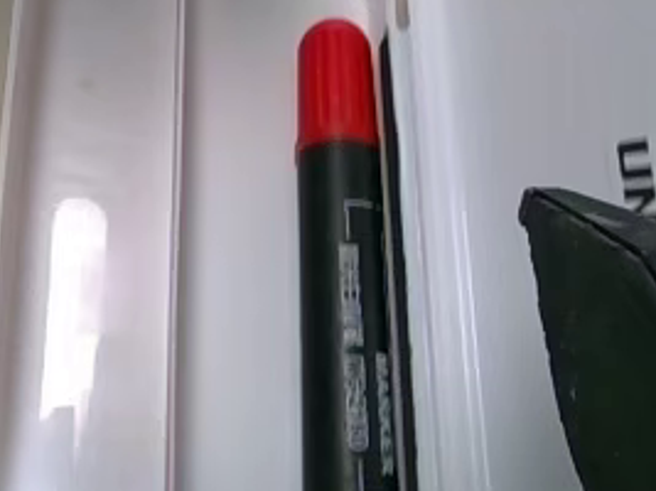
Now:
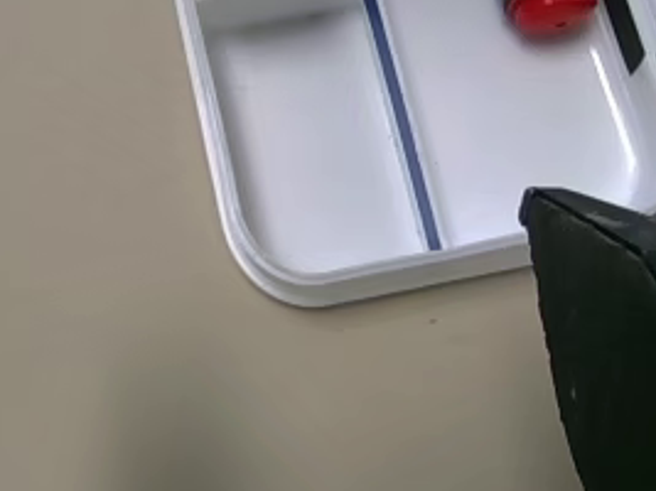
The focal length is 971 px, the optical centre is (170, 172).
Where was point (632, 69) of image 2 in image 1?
out of view
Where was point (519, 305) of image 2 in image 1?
out of view
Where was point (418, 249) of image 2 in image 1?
out of view
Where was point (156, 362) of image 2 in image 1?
out of view
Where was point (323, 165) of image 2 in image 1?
out of view
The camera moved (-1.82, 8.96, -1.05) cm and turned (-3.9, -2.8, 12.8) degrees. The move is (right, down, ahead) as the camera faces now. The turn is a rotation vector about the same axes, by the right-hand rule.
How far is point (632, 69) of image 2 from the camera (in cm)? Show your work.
Match in image 1: out of view, so can't triangulate
Depth ≈ 18.6 cm
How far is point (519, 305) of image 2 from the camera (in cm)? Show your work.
Match in image 1: out of view, so can't triangulate
Depth ≈ 18.3 cm
